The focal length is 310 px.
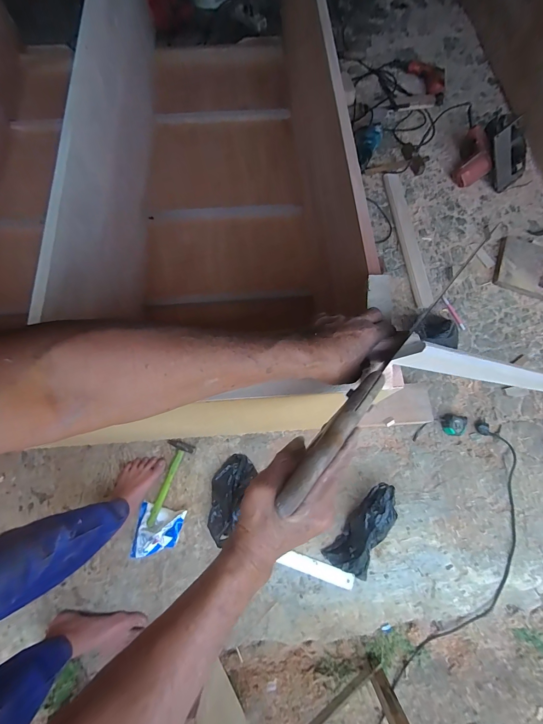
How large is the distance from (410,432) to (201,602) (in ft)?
2.936

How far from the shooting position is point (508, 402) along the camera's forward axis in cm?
103.3

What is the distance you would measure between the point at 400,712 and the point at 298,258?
1.200 m

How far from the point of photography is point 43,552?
55.1cm

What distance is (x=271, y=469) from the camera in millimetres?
299

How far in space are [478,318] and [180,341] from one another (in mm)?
1217

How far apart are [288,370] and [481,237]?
1322 millimetres

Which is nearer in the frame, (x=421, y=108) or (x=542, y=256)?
(x=542, y=256)

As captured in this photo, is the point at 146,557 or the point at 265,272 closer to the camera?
the point at 146,557

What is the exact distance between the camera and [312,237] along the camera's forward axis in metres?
0.998

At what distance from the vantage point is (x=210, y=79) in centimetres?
145.1

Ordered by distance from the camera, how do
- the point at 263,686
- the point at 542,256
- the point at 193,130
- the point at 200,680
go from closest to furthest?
the point at 200,680, the point at 263,686, the point at 542,256, the point at 193,130

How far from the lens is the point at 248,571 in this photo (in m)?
0.277

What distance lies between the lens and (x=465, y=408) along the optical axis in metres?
1.047

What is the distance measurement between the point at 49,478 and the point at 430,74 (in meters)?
2.234

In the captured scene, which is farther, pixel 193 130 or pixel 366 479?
pixel 193 130

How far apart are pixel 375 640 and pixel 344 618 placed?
11.6 cm

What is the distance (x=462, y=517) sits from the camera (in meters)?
0.915

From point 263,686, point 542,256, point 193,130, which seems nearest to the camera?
point 263,686

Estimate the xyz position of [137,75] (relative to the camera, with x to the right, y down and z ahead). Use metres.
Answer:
(-0.492, -1.055, 1.152)

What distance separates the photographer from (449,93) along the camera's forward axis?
145.7 centimetres

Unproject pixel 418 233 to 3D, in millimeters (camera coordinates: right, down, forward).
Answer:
(589, -512, 1249)

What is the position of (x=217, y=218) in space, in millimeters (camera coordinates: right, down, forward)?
(-199, -535, 1163)
